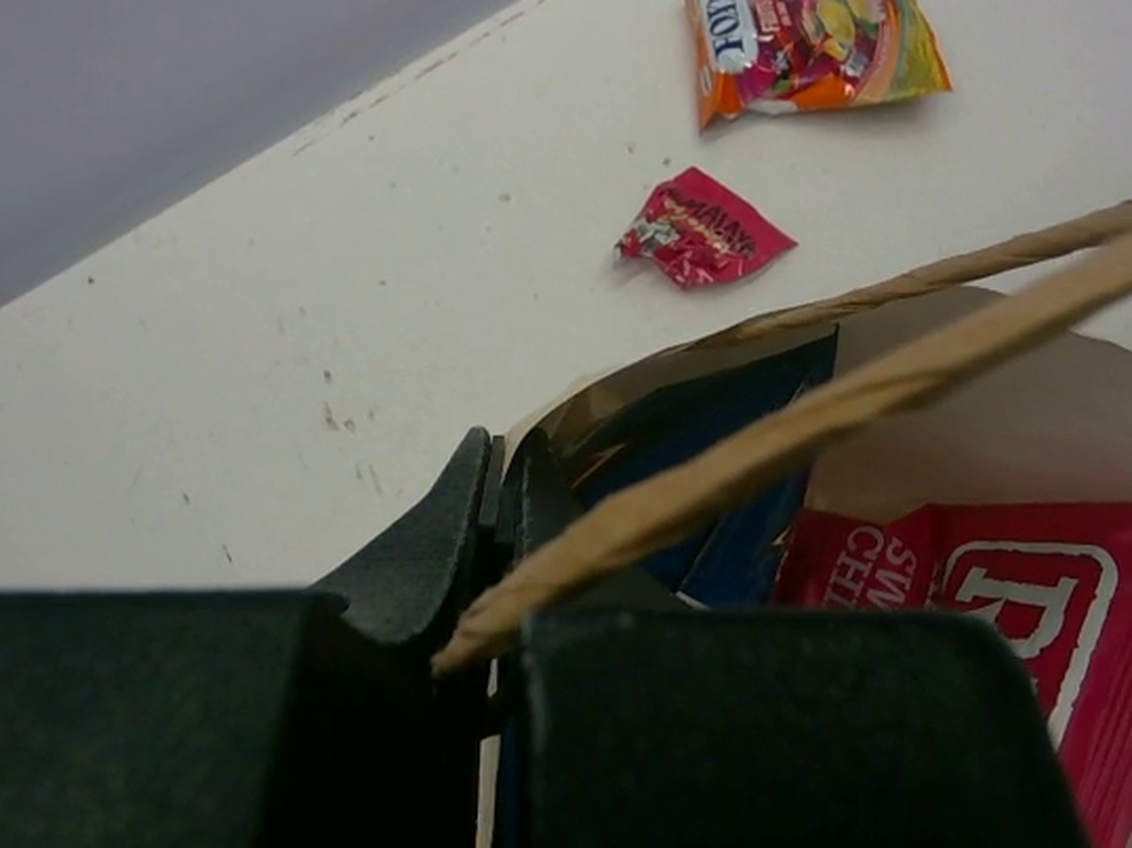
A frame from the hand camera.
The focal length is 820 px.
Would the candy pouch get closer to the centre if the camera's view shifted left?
no
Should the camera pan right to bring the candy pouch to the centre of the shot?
yes
